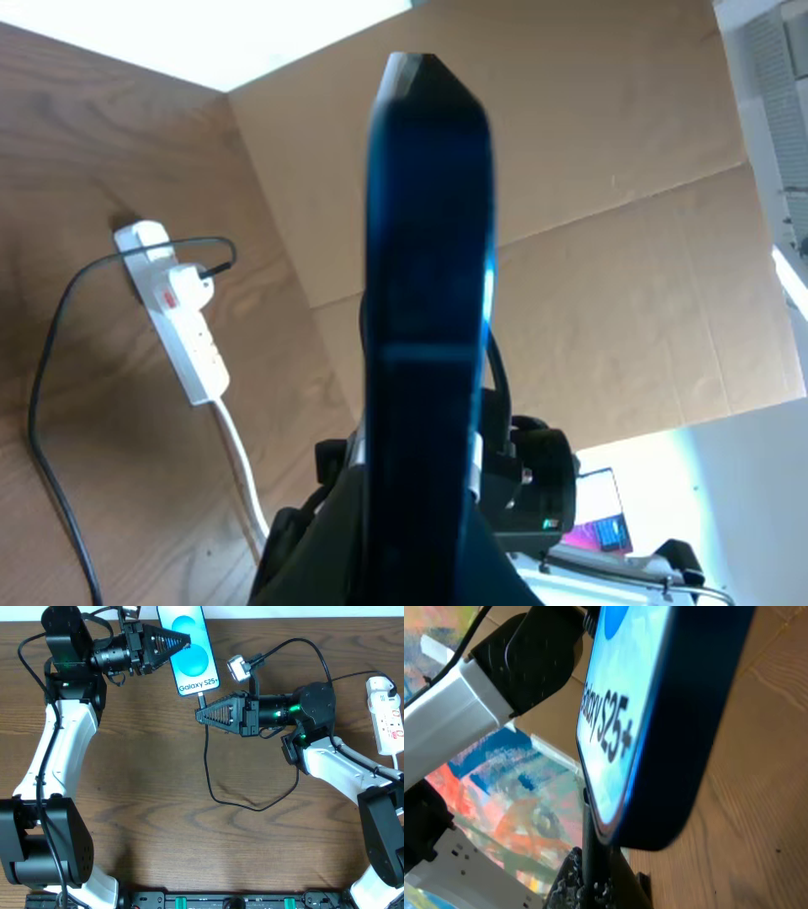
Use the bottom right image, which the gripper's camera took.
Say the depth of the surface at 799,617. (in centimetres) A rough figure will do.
approximately 69 cm
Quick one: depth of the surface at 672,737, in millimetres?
approximately 47 mm
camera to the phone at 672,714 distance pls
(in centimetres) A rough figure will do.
approximately 5 cm
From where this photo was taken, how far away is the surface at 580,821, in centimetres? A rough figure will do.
approximately 103 cm
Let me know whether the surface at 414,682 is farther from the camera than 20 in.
yes
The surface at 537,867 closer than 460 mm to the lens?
no
